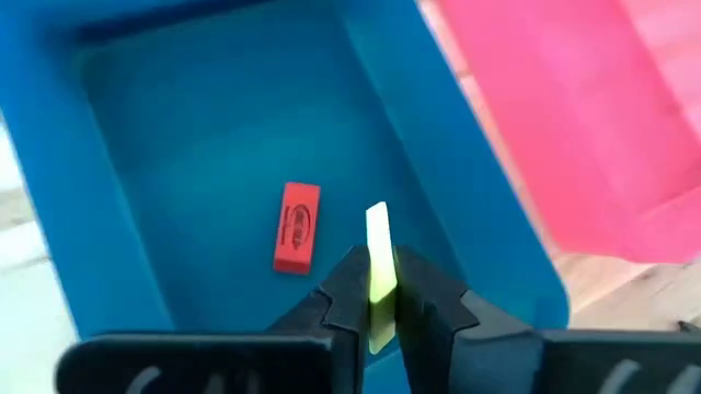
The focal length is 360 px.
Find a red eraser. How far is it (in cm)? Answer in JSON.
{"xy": [296, 228], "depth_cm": 20.2}
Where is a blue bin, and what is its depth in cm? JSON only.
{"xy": [183, 103], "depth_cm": 21.3}
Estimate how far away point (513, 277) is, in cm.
18.7
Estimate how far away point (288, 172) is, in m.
0.217
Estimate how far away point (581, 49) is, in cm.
28.1
